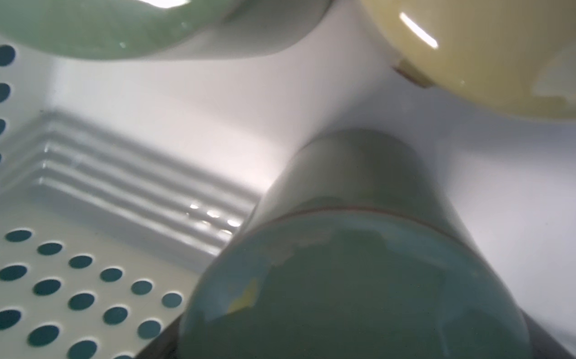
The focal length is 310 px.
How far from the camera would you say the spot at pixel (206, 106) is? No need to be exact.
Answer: 15 centimetres
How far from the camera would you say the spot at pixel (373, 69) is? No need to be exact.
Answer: 12 centimetres
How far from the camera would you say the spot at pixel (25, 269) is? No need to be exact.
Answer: 15 centimetres
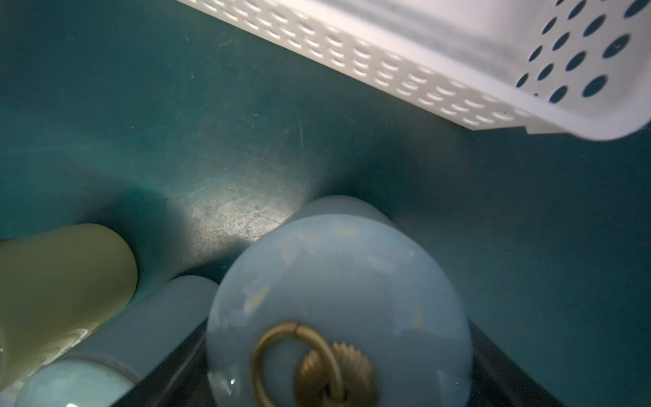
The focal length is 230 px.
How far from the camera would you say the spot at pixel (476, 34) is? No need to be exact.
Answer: 16 centimetres
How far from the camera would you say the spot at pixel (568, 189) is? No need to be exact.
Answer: 17 centimetres
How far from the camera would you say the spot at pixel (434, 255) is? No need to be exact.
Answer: 18 centimetres
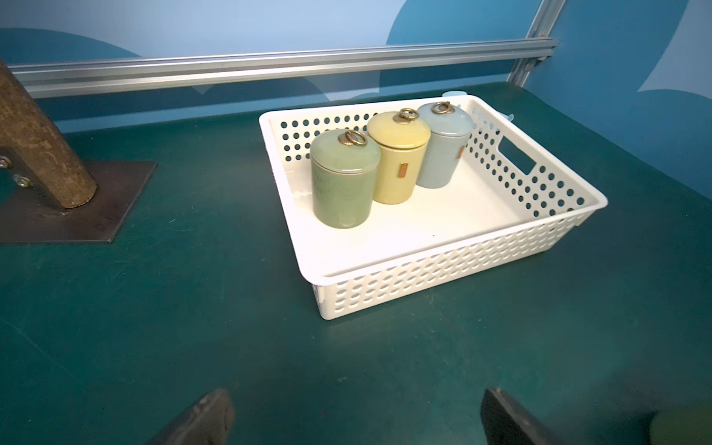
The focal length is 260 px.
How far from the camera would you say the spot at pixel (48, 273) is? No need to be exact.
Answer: 26 centimetres
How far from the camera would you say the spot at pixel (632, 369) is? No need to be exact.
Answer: 24 centimetres
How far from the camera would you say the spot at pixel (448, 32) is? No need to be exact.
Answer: 60 centimetres
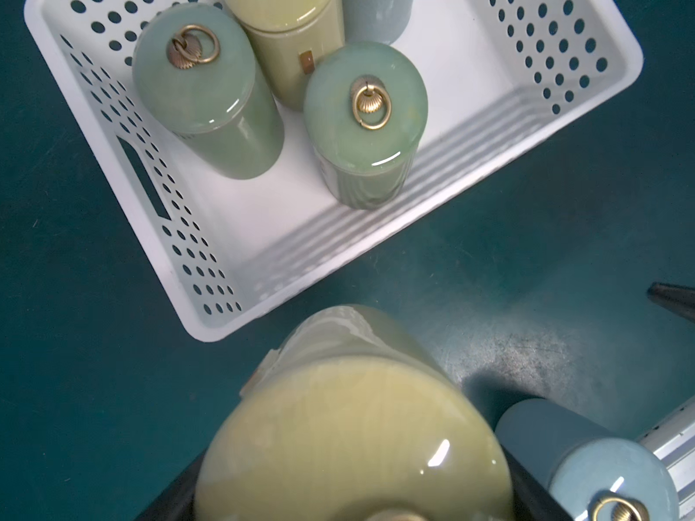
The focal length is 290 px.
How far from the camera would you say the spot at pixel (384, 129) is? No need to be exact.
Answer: 18 centimetres
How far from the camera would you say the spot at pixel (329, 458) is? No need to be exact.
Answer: 6 centimetres
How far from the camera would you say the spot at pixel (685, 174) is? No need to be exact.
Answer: 26 centimetres
